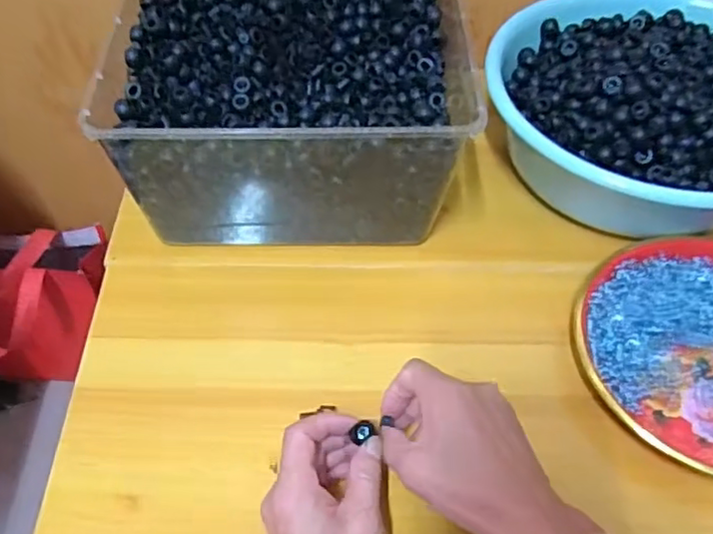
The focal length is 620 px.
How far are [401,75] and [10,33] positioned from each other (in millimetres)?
440

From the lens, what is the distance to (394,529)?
416 mm

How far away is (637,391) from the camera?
0.472m

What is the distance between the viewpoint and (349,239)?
0.590 m

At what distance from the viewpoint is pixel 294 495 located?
351 millimetres

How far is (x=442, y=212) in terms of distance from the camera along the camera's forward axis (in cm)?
60.8

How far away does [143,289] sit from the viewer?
0.539 m

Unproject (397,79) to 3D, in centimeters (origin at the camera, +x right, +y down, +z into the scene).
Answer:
(3.4, -16.3, 58.4)

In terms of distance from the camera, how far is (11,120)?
77.4 cm

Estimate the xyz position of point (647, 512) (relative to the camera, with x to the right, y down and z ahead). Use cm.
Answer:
(21.6, 18.6, 45.8)

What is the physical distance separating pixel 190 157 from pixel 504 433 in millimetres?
311

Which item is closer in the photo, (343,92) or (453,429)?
(453,429)

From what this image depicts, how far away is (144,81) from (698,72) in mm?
481

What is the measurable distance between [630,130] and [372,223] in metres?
0.222

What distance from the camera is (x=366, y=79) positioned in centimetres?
58.7

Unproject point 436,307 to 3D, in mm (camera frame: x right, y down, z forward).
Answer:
(73, 42, 581)

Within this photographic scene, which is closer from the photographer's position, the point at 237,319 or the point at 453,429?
the point at 453,429

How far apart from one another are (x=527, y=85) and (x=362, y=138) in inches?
8.06

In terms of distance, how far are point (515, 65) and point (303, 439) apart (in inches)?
17.17

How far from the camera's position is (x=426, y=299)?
1.922ft

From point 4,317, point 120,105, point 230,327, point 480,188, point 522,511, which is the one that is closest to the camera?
point 522,511

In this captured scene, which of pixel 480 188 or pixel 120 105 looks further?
pixel 480 188

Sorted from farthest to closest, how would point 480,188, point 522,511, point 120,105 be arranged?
1. point 480,188
2. point 120,105
3. point 522,511
